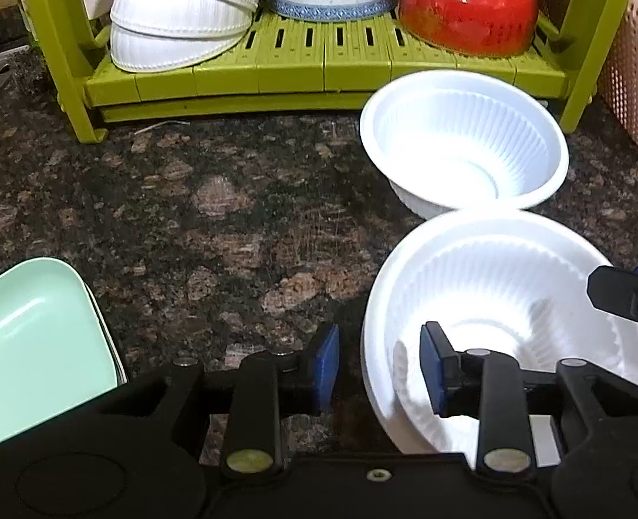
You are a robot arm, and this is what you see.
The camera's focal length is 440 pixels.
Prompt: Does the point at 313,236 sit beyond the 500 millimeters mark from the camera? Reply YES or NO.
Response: NO.

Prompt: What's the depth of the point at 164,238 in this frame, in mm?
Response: 280

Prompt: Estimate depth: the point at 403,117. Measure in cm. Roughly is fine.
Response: 28

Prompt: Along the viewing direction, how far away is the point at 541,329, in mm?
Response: 190

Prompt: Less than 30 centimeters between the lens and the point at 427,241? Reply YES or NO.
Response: YES.

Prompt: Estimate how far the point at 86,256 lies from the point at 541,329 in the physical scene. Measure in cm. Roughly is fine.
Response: 28

